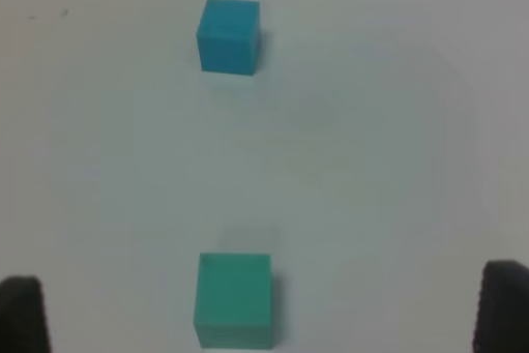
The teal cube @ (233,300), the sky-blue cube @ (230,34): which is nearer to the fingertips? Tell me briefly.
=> Nearer: the teal cube
